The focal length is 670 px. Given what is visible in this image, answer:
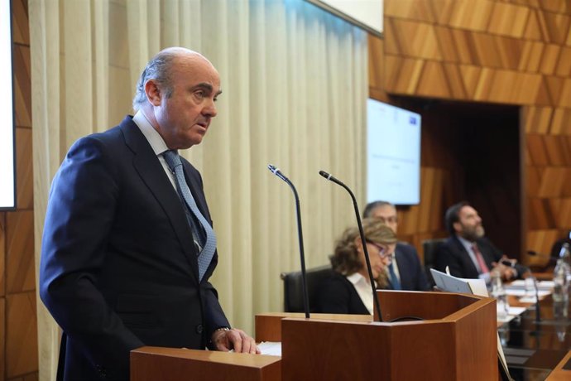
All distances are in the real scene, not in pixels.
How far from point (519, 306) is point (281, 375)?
9.60 feet

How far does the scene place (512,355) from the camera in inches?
98.8

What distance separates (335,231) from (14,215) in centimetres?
302

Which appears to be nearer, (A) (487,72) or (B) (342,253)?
(B) (342,253)

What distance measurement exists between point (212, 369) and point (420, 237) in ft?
20.5

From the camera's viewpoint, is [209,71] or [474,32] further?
[474,32]

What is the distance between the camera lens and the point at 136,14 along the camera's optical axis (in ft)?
11.2

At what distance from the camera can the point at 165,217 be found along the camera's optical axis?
69.3 inches

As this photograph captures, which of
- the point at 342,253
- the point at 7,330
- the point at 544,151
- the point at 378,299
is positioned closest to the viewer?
the point at 378,299

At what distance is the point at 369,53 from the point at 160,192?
4618mm

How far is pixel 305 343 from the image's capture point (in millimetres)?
1368

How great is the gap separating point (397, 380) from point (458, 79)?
6.04 meters

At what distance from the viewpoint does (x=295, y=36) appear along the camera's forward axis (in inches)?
195

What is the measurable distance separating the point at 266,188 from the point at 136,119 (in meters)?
2.59

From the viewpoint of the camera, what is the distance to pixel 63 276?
61.3 inches

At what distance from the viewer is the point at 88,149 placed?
1722 mm

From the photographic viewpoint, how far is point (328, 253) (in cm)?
526

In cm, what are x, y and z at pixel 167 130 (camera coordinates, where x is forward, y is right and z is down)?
(191, -33, -17)

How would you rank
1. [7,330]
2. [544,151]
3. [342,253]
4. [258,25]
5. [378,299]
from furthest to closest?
1. [544,151]
2. [258,25]
3. [342,253]
4. [7,330]
5. [378,299]

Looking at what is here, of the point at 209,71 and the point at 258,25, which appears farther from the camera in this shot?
the point at 258,25

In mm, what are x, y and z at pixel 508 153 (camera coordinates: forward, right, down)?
(9109, 3011, -497)

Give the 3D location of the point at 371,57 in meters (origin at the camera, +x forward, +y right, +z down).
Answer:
(6.12, 0.78, -1.21)

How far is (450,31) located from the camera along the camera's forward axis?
6863 millimetres
